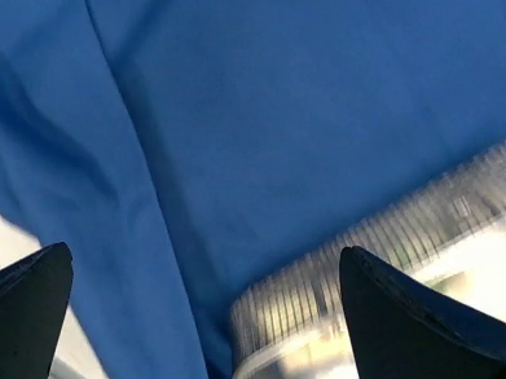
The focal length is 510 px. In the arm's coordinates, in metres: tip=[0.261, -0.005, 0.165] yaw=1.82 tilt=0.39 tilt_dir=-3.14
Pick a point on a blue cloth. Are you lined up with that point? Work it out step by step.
Blue cloth: at (181, 75)
Where the gripper would land: (193, 93)
Gap right in the image ≈ -0.006 m
Gap up in the image ≈ 0.010 m
Image right, in the arm's axes = (cos(yaw), sin(yaw)) = (cos(1.82), sin(1.82)) = (-0.247, 0.969)
Image up, in the arm's axes = (-sin(yaw), cos(yaw)) = (-0.969, -0.247)
Move = gap right × image right + gap up × image up = -0.006 × (-0.247, 0.969) + 0.010 × (-0.969, -0.247) = (-0.008, -0.008) m
Target = tip + move = (0.261, -0.005) + (-0.008, -0.008) = (0.253, -0.013) m
Distance to move = √((-0.008)² + (-0.008)²) = 0.011 m
Lined up (within 0.02 m)? 0.011 < 0.02, so yes
